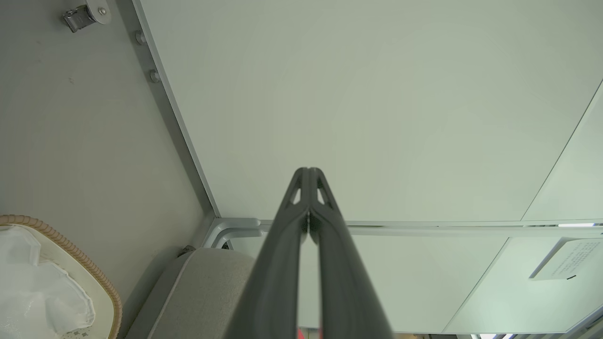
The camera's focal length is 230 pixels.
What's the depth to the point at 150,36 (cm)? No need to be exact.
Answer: approximately 56 cm
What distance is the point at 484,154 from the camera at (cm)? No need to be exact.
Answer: approximately 63 cm
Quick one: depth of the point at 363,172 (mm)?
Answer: approximately 746 mm
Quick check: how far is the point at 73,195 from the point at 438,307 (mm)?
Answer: approximately 1522 mm
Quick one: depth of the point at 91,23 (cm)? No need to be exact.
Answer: approximately 41 cm
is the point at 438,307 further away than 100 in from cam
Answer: no
